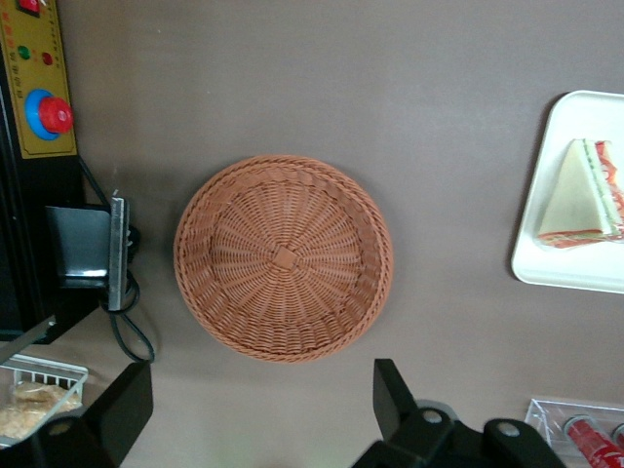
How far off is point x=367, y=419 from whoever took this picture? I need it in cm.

63.9

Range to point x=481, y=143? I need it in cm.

50.9

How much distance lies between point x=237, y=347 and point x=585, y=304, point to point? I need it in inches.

20.7

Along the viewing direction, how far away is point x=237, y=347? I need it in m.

0.541

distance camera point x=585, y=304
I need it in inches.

22.4

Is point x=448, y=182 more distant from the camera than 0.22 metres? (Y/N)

Y

